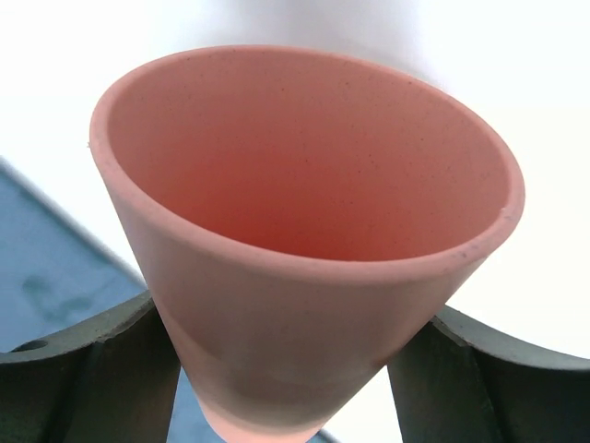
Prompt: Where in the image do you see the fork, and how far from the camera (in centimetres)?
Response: not in view

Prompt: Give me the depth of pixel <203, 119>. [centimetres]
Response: 9.7

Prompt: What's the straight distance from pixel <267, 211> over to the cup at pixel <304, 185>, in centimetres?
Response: 1.7

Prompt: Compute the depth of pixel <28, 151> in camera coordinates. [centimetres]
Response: 18.6

